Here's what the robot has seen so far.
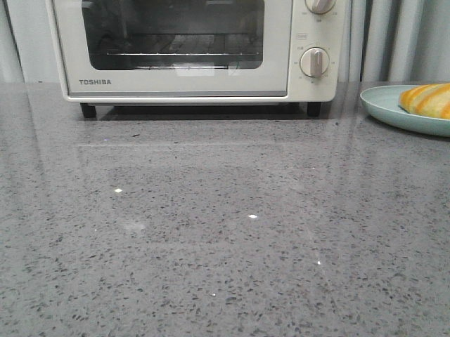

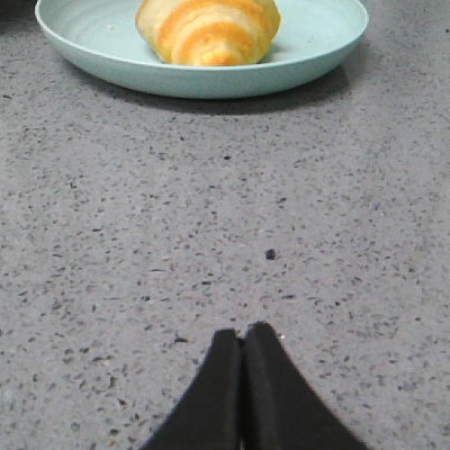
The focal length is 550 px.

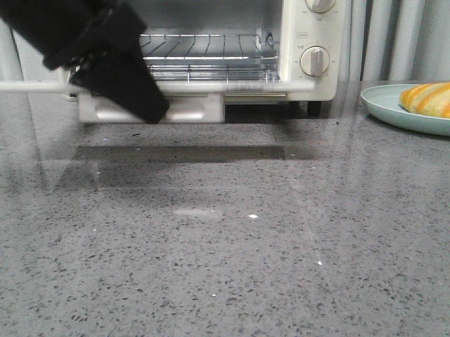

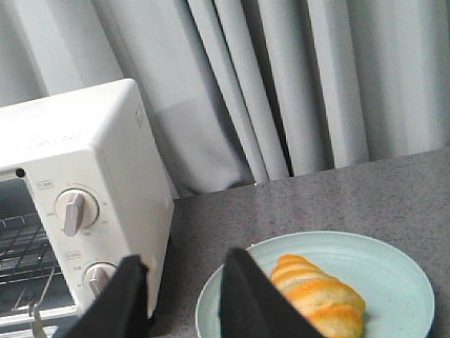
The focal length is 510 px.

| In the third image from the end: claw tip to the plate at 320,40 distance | 30.1 centimeters |
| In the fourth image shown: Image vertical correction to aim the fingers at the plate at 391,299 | Down |
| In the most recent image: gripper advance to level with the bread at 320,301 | 24.4 centimeters |
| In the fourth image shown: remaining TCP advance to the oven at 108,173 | 30.4 centimeters |
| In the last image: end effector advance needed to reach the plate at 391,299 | 27.7 centimeters |
